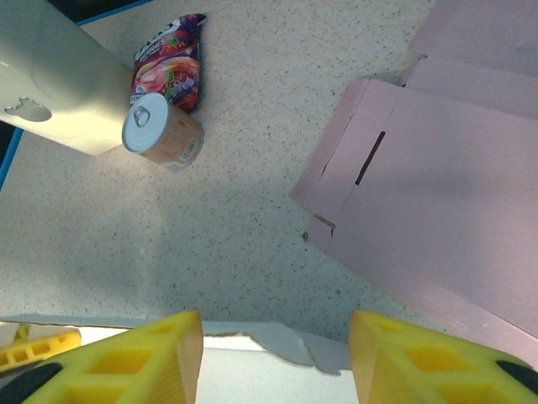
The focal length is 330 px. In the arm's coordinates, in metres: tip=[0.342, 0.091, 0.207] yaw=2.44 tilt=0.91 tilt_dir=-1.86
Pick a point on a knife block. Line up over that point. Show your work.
Knife block: pixel (50, 76)
Where the gripper would land: (388, 324)
Error right in the image ≈ -0.316 m
Error up in the image ≈ 0.269 m
Image right, in the arm's axes = (cos(yaw), sin(yaw)) = (cos(2.44), sin(2.44)) = (-0.764, 0.645)
Image up, in the arm's axes = (-sin(yaw), cos(yaw)) = (-0.645, -0.764)
Move = error right · image right + error up · image up = -0.316 · (-0.764, 0.645) + 0.269 · (-0.645, -0.764) = (0.068, -0.409) m
Target = tip + move = (0.342, 0.091) + (0.068, -0.409) = (0.410, -0.318) m
Distance to move = √(0.068² + (-0.409)²) = 0.415 m
Lined up before moving (within 0.02 m)? 0.415 ≥ 0.02, so no
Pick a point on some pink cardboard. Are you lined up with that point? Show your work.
Pink cardboard: pixel (454, 210)
Where the gripper would land: (388, 324)
Error right in the image ≈ 0.059 m
Error up in the image ≈ 0.079 m
Image right, in the arm's axes = (cos(yaw), sin(yaw)) = (cos(2.44), sin(2.44)) = (-0.764, 0.645)
Image up, in the arm's axes = (-sin(yaw), cos(yaw)) = (-0.645, -0.764)
Move = error right · image right + error up · image up = 0.059 · (-0.764, 0.645) + 0.079 · (-0.645, -0.764) = (-0.096, -0.022) m
Target = tip + move = (0.342, 0.091) + (-0.096, -0.022) = (0.246, 0.069) m
Distance to move = √((-0.096)² + (-0.022)²) = 0.098 m
Lined up (within 0.02 m)? 0.098 ≥ 0.02, so no
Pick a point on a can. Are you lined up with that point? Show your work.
Can: pixel (160, 135)
Where the gripper would land: (388, 324)
Error right in the image ≈ -0.206 m
Error up in the image ≈ 0.196 m
Image right, in the arm's axes = (cos(yaw), sin(yaw)) = (cos(2.44), sin(2.44)) = (-0.764, 0.645)
Image up, in the arm's axes = (-sin(yaw), cos(yaw)) = (-0.645, -0.764)
Move = error right · image right + error up · image up = -0.206 · (-0.764, 0.645) + 0.196 · (-0.645, -0.764) = (0.031, -0.283) m
Target = tip + move = (0.342, 0.091) + (0.031, -0.283) = (0.373, -0.192) m
Distance to move = √(0.031² + (-0.283)²) = 0.285 m
Lined up (within 0.02 m)? 0.285 ≥ 0.02, so no
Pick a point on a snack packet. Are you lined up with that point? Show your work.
Snack packet: pixel (168, 71)
Where the gripper would land: (388, 324)
Error right in the image ≈ -0.229 m
Error up in the image ≈ 0.310 m
Image right, in the arm's axes = (cos(yaw), sin(yaw)) = (cos(2.44), sin(2.44)) = (-0.764, 0.645)
Image up, in the arm's axes = (-sin(yaw), cos(yaw)) = (-0.645, -0.764)
Move = error right · image right + error up · image up = -0.229 · (-0.764, 0.645) + 0.310 · (-0.645, -0.764) = (-0.025, -0.385) m
Target = tip + move = (0.342, 0.091) + (-0.025, -0.385) = (0.317, -0.294) m
Distance to move = √((-0.025)² + (-0.385)²) = 0.386 m
Lined up (within 0.02 m)? 0.386 ≥ 0.02, so no
